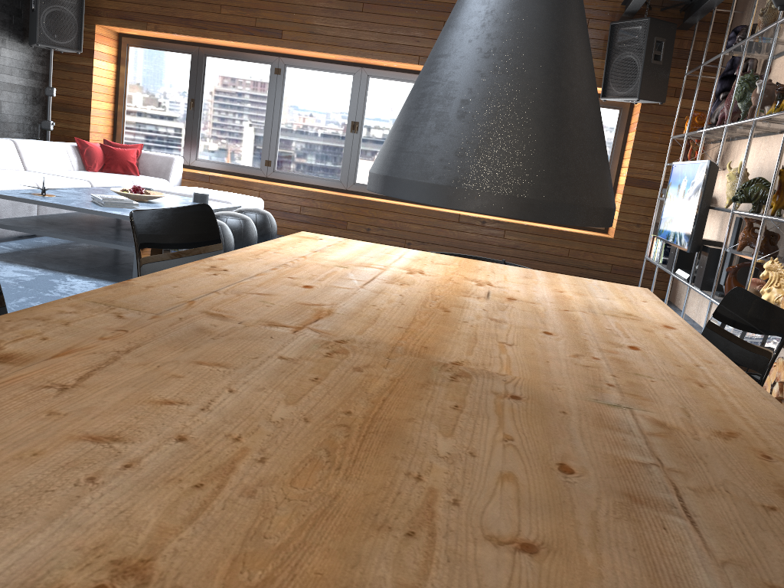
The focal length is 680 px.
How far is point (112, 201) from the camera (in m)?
4.630
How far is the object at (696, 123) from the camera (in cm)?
591.0
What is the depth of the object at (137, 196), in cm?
511.8
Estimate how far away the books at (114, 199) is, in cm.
459.5
